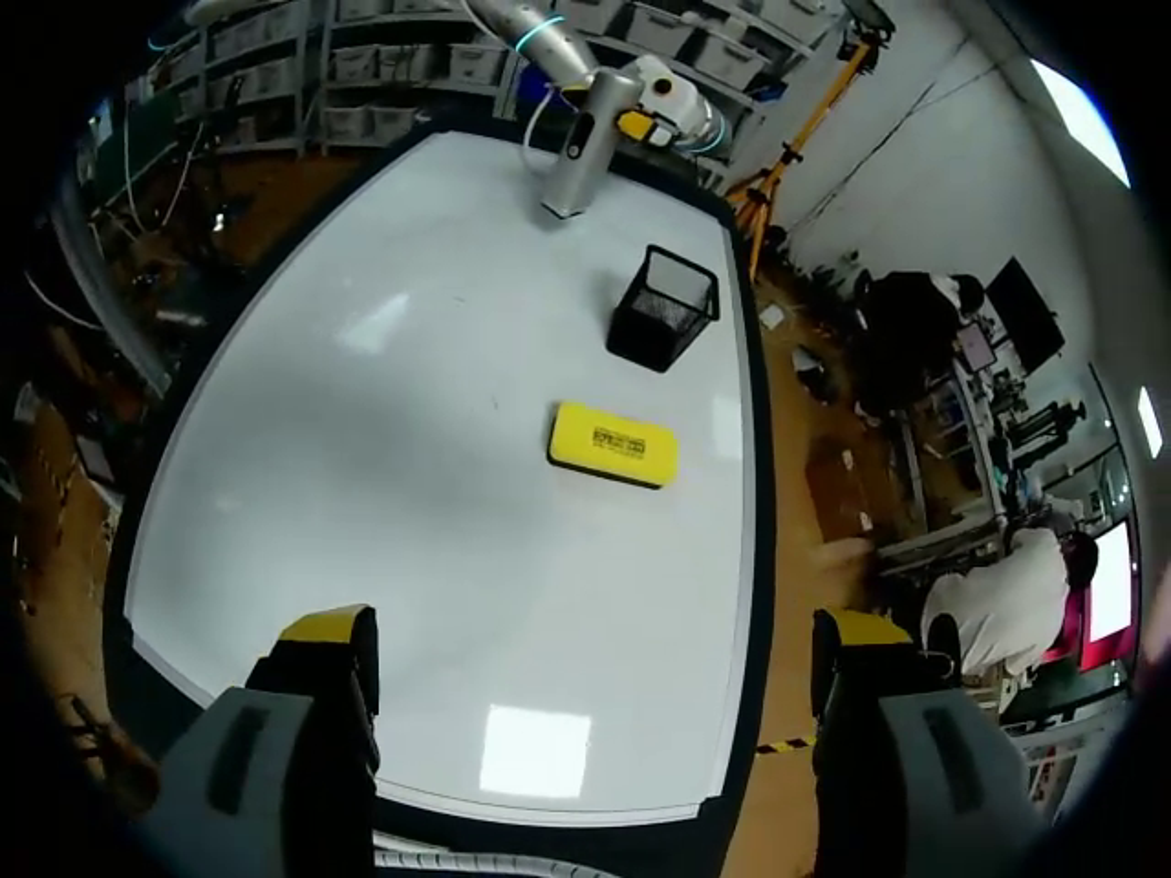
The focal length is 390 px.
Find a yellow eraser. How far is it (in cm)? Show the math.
Position in the image: (599, 443)
Edge pixels: (553, 430), (676, 464)
Span in the image = √((676 − 553)² + (464 − 430)²) = 128 px
Actual span ≈ 11.0 cm
Depth = focal length × actual span ÷ span in the image = 390 × 11.0 ÷ 128 = 33.5 cm
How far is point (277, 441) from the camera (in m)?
0.24
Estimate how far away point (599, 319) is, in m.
0.41
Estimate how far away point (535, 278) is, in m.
0.40
